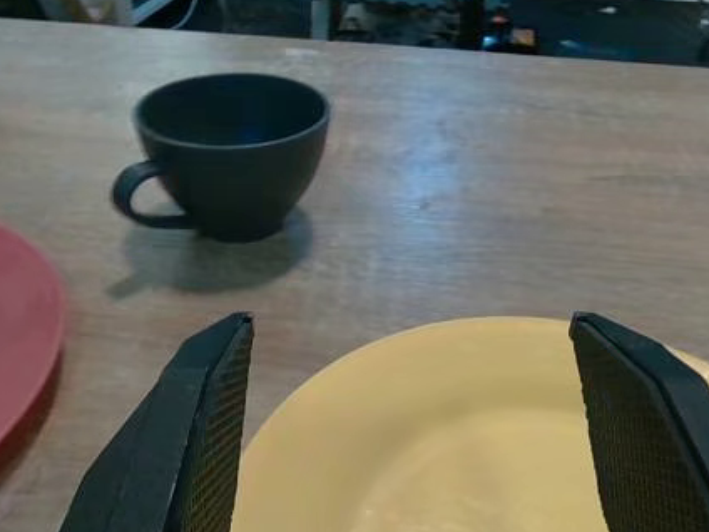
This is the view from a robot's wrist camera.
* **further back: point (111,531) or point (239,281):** Point (239,281).
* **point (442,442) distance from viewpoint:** 22 cm.
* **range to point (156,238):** 33 cm.
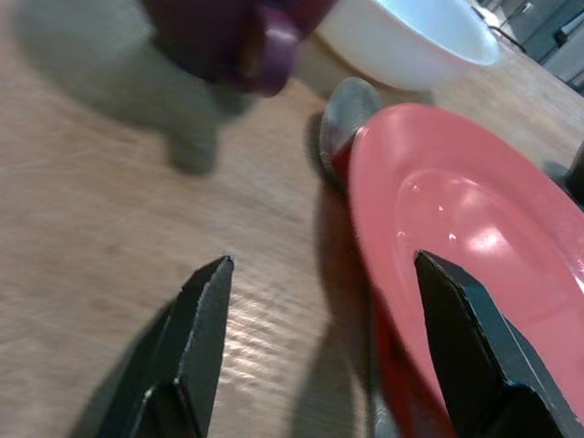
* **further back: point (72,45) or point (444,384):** Point (72,45).
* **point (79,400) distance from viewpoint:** 8 cm.
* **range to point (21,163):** 10 cm.
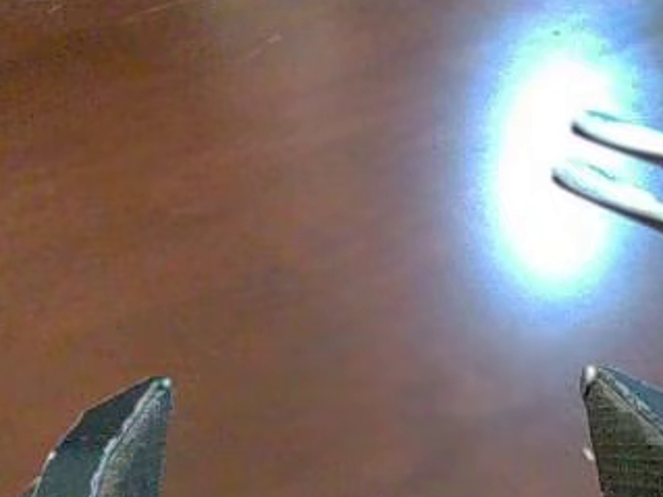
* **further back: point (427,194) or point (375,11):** Point (375,11).
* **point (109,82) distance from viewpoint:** 44 cm.
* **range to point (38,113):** 42 cm.
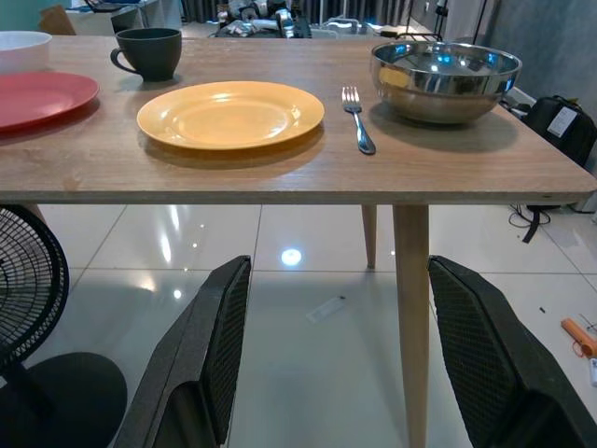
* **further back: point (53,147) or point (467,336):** Point (53,147).
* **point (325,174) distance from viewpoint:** 34 cm.
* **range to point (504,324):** 7 cm.
